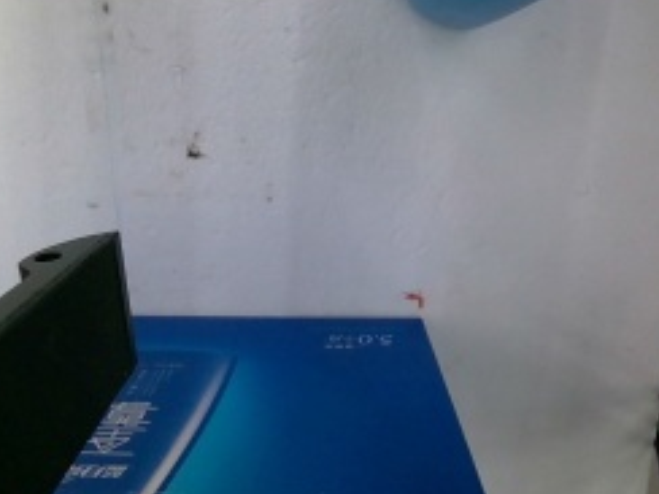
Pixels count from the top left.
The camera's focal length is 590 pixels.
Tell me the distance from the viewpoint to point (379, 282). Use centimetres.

About 31.1 centimetres.

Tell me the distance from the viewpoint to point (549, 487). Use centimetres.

About 34.5 centimetres.

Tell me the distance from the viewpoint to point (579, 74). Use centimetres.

About 28.1 centimetres.

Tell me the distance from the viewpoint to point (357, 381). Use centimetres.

About 25.0 centimetres.

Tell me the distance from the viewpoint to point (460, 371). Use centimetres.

About 32.5 centimetres.

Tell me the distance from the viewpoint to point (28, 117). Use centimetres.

About 28.8 centimetres.

